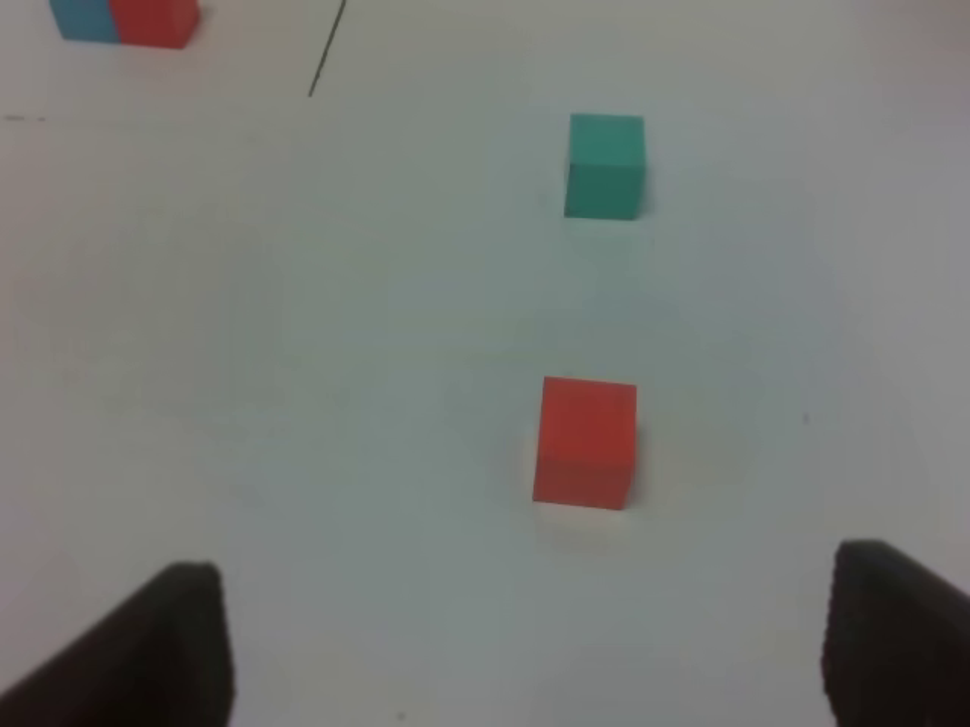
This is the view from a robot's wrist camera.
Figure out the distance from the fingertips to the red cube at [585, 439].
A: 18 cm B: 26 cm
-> B
